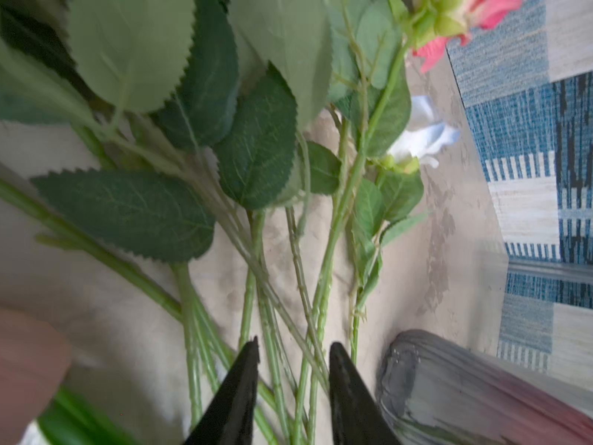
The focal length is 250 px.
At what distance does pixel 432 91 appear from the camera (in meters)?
0.332

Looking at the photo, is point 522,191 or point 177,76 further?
point 522,191

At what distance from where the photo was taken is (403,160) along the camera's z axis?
0.638ft

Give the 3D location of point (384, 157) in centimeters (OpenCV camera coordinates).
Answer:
(7.0, -4.9, 19.9)

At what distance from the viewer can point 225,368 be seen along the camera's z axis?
14.2 cm

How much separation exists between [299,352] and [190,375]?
0.258ft

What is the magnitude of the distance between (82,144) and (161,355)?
0.309 ft

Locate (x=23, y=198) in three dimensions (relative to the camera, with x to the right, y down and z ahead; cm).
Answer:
(-9.7, -0.8, 8.7)

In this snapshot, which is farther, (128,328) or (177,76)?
(128,328)

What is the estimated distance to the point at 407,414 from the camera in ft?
0.766

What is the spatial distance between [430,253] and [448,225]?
0.077 meters

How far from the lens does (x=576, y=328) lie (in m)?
0.637

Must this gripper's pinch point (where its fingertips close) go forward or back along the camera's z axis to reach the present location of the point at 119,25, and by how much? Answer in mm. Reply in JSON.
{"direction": "back", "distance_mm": 36}

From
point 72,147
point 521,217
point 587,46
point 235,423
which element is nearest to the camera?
point 235,423

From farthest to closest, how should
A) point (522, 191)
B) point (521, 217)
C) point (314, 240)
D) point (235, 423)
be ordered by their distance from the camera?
1. point (521, 217)
2. point (522, 191)
3. point (314, 240)
4. point (235, 423)

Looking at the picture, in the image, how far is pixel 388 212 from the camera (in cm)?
21.8

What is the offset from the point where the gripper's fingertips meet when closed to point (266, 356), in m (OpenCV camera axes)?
(-0.018, 0.032, 0.066)

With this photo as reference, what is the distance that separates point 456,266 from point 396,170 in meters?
0.304

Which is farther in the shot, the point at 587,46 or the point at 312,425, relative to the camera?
the point at 587,46

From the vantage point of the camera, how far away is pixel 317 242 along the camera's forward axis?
191mm

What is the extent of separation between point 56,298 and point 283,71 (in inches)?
4.76

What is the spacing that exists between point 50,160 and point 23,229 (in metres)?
0.025

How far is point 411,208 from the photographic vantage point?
22.5 centimetres

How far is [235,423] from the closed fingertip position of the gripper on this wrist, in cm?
3.6

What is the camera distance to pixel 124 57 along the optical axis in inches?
2.47

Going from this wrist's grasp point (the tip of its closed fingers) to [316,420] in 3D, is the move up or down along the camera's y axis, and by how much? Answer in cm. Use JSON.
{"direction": "down", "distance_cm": 9.5}

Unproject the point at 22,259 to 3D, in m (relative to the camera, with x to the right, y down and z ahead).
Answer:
(-0.099, 0.013, 0.090)
